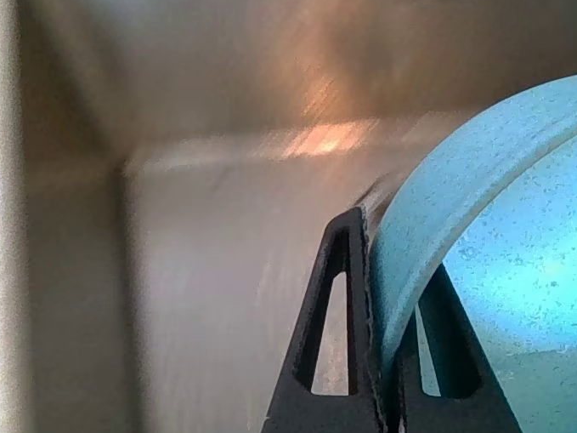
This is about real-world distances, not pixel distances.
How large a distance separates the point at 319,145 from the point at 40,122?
8.87 inches

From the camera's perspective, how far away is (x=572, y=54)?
0.39 metres

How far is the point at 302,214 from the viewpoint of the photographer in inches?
17.31

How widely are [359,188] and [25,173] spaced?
0.26 m

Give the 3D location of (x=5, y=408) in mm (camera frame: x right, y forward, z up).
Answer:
(-100, 195, -68)

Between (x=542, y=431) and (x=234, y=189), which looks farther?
(x=234, y=189)

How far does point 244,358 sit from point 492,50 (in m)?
0.28

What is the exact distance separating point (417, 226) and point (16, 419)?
0.17 m

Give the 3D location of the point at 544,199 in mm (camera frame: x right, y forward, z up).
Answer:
(66, 140, 4)

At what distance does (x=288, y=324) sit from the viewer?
41.8cm

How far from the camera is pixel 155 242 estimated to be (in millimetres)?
421

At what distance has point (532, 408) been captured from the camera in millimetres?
148

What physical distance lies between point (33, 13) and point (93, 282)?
0.14 m

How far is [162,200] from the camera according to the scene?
43.3 cm

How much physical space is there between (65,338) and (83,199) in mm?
92

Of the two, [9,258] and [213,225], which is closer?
[9,258]

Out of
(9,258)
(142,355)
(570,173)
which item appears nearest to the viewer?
(570,173)

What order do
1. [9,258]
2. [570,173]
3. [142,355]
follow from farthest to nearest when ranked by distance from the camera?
[142,355], [9,258], [570,173]

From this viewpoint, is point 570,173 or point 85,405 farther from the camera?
point 85,405

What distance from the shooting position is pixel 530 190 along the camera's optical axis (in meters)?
0.14

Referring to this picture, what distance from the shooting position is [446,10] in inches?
13.66

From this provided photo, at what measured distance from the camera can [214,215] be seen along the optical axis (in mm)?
433

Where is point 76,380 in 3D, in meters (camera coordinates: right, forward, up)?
(-0.099, 0.258, -0.077)
